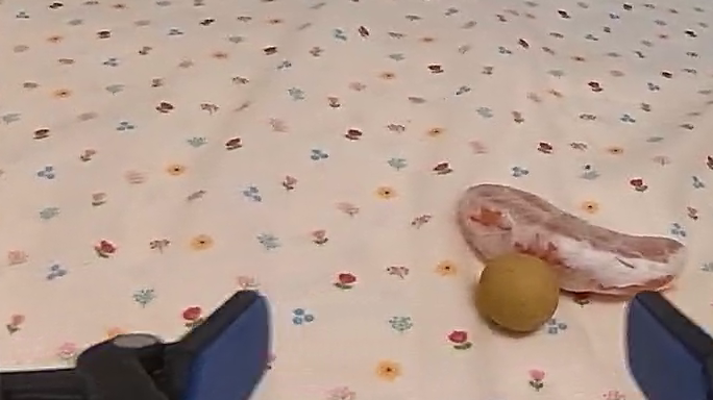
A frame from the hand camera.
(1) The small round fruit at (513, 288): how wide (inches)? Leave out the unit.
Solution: 1.1
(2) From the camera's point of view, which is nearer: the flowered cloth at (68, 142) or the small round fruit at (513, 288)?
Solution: small round fruit
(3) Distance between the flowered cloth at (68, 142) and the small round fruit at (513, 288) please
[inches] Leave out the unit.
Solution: 7.5
